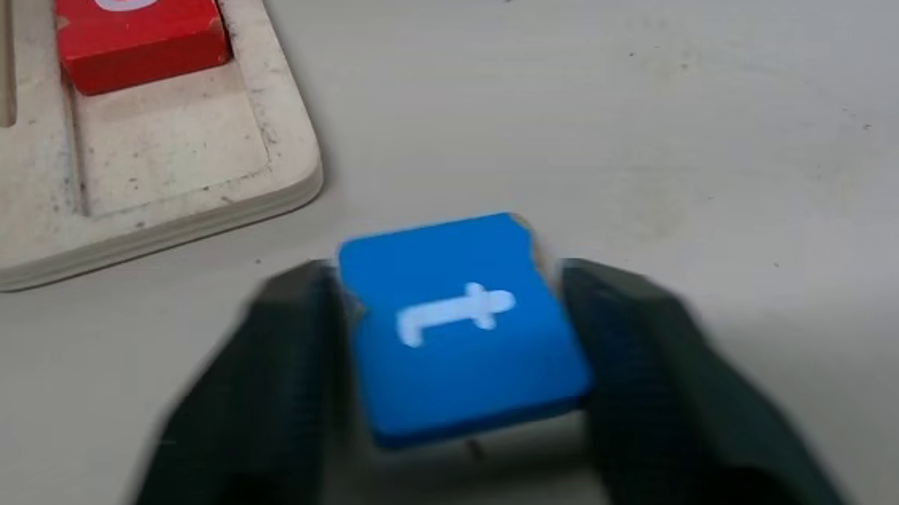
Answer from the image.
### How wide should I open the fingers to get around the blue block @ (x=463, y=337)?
It measures about 1.2 inches.

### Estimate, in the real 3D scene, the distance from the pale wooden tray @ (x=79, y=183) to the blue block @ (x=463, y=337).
Estimated: 2.8 inches.

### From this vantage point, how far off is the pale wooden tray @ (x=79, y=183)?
That's 4.3 inches.

